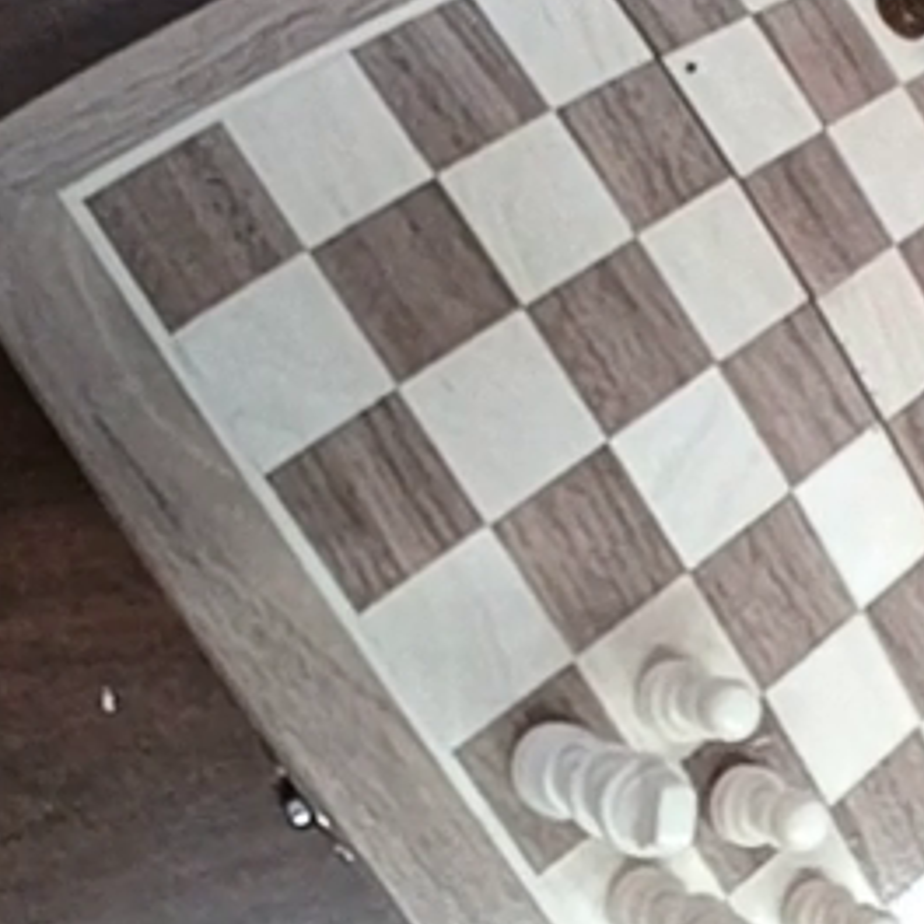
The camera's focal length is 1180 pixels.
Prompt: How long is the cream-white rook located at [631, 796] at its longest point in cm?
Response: Roughly 3.7 cm.

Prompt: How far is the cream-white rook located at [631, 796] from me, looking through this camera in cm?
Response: Roughly 21.5 cm.

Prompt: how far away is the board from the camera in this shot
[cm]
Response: Roughly 22.2 cm.

